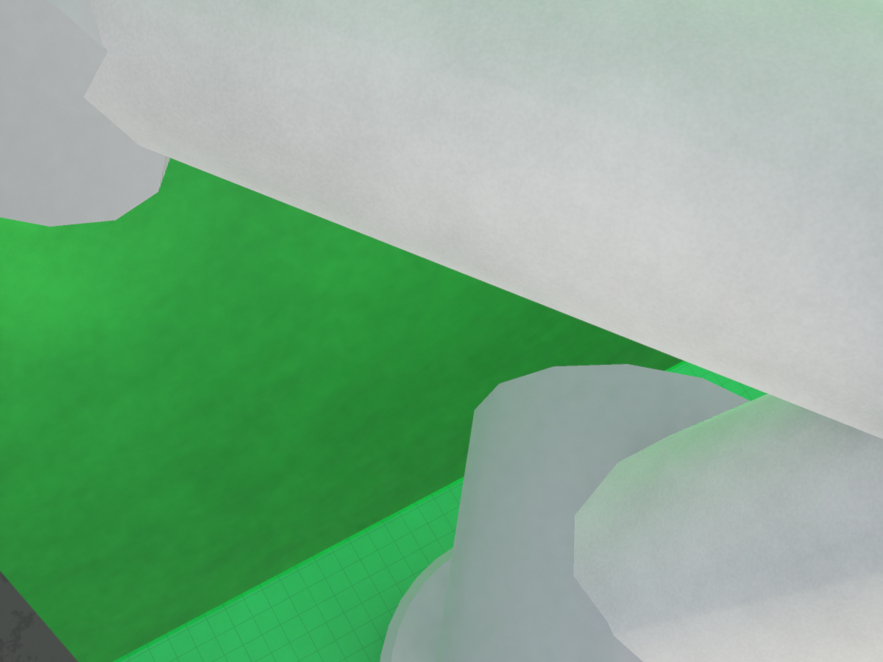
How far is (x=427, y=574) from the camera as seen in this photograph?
1.397 ft

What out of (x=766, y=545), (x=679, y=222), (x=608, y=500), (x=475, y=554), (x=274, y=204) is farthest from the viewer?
(x=274, y=204)

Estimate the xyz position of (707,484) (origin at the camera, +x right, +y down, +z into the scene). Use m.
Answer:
(0.058, 0.033, 0.240)

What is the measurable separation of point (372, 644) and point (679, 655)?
0.217 metres

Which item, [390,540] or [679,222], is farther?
[390,540]

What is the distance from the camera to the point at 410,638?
0.411 metres

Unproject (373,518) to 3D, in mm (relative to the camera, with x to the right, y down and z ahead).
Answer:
(-72, 198, 1169)

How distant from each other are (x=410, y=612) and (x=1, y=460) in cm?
35.4

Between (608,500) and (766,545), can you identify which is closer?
(766,545)

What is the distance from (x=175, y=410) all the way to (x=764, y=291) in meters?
0.603

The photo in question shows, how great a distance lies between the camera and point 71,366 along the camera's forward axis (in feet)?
2.032

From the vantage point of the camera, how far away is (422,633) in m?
0.413

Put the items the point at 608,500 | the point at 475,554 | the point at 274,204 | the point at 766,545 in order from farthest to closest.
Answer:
the point at 274,204
the point at 475,554
the point at 608,500
the point at 766,545

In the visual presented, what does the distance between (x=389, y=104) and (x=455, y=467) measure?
100.1cm

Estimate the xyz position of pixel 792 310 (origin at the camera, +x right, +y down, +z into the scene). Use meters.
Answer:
(0.055, -0.003, 0.173)

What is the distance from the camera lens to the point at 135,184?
0.262m

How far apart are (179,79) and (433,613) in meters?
0.258

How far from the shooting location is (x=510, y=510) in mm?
291

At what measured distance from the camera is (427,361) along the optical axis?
2.931 feet

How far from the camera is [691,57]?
17.5 centimetres

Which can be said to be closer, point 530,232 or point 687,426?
point 530,232

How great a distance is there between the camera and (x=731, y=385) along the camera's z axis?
0.517 m

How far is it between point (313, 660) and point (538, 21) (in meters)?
0.320
